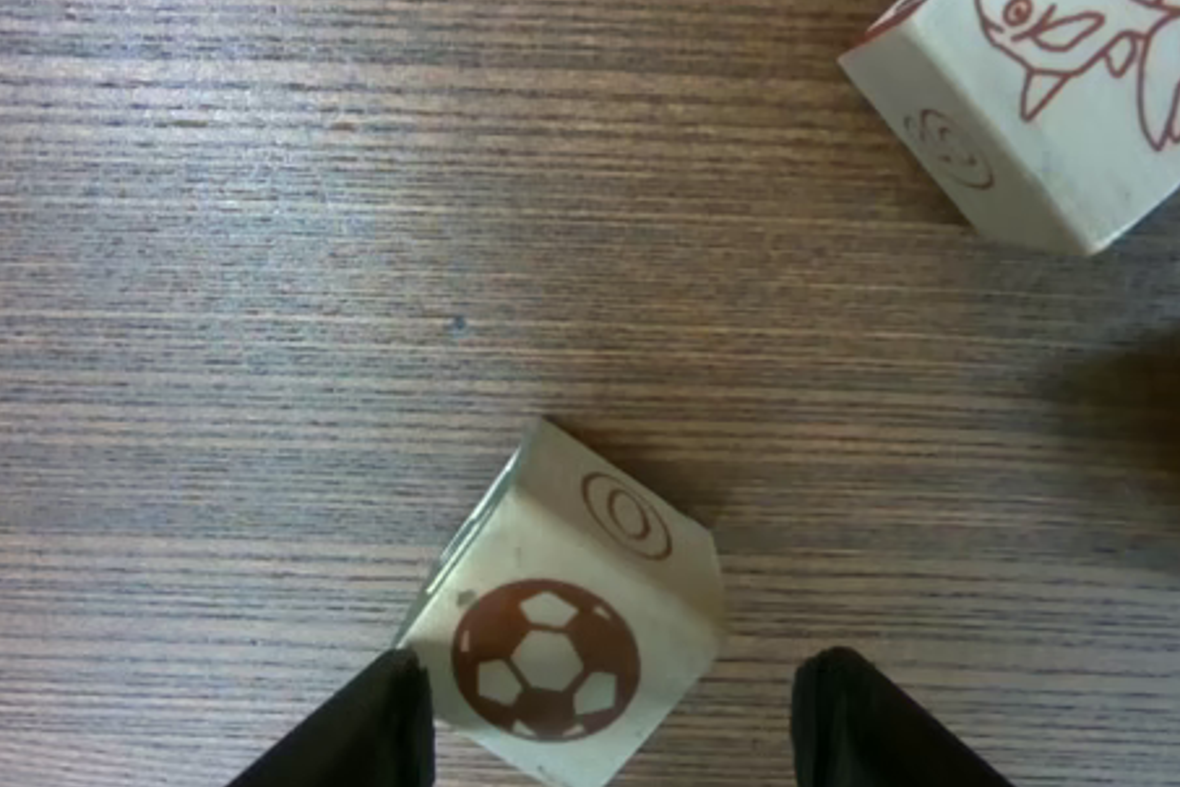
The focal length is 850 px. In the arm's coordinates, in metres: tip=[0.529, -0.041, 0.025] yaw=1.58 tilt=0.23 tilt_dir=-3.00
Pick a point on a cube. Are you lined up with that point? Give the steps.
Cube: at (563, 626)
Going straight down, the gripper lands at: (621, 685)
Gap right in the image ≈ -0.006 m
Gap up in the image ≈ 0.007 m
Image right, in the arm's axes = (cos(yaw), sin(yaw)) = (cos(1.58), sin(1.58)) = (-0.009, 1.000)
Image up, in the arm's axes = (-sin(yaw), cos(yaw)) = (-1.000, -0.009)
Move = gap right × image right + gap up × image up = -0.006 × (-0.009, 1.000) + 0.007 × (-1.000, -0.009) = (-0.007, -0.006) m
New position = tip + move = (0.529, -0.041) + (-0.007, -0.006) = (0.522, -0.047) m
Distance to move = √((-0.007)² + (-0.006)²) = 0.009 m
Lined up (within 0.02 m)? 0.009 < 0.02, so yes
